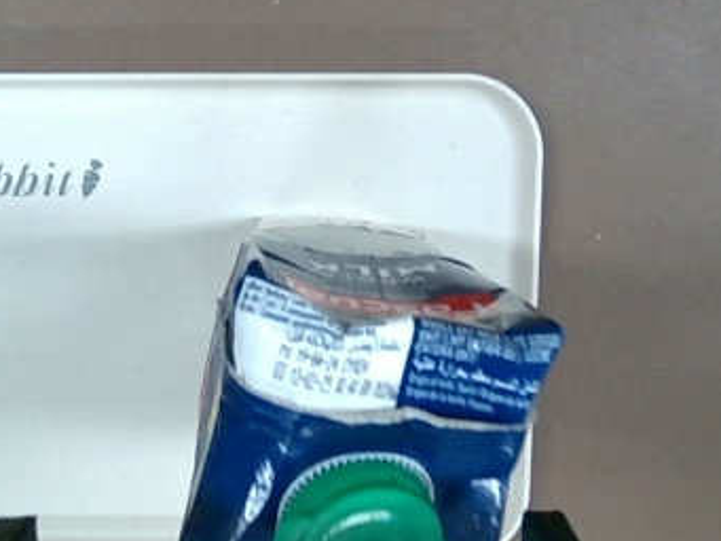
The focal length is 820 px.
Which is the closer of the two, the tray at pixel column 37, row 332 or the milk at pixel column 373, row 396? Tell me briefly.
Answer:
The milk, it seems.
What's the depth to pixel column 506, row 49 (cm)? Tell me briefly.
Answer:
Approximately 34.6 cm.
How far away does pixel column 185, row 225 sit from the point where this was shot (cm)? Tell me briefly.
Answer:
Maybe 35.1 cm.
Please tell me the depth of the green cap at pixel column 352, row 539 as seen from the camera. In cm, please. Answer in a sentence.
Answer:
I'd estimate 15.5 cm.
Estimate the distance between the camera and pixel column 609, row 144. In cm, please. Answer in a sentence.
Answer:
Its depth is about 35.5 cm.
I need the actual distance from the green cap at pixel column 352, row 539 to the tray at pixel column 37, row 332, not the on-screen one. In cm, please. Tell me briefly.
Answer:
Just about 24.7 cm.
Estimate the camera's range to pixel column 24, row 125. In cm, please. Tell me briefly.
Answer:
34.1 cm or so.
